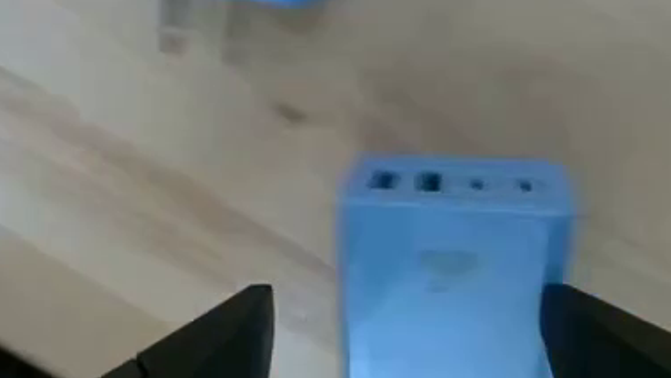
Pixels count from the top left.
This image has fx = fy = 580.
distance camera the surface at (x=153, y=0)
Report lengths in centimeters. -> 13.0 centimeters
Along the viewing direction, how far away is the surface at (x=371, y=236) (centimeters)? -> 10.7 centimeters
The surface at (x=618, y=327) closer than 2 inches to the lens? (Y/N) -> N
